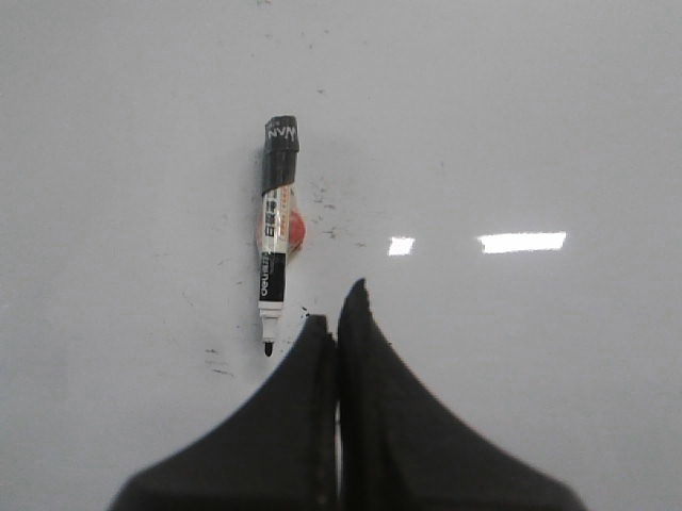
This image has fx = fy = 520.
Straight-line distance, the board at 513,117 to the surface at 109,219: 0.267 m.
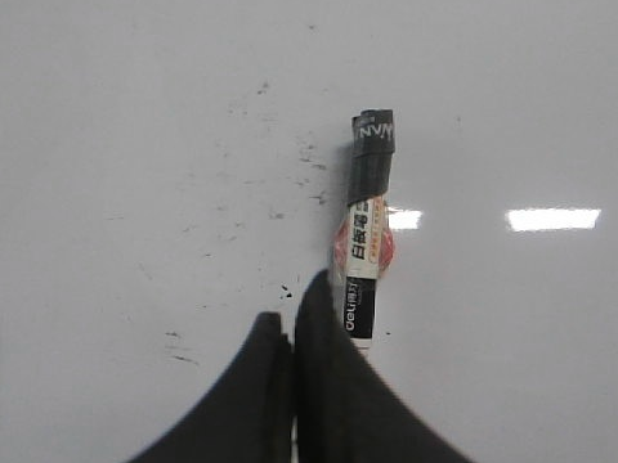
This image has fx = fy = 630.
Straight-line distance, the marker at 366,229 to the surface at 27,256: 0.180 m.
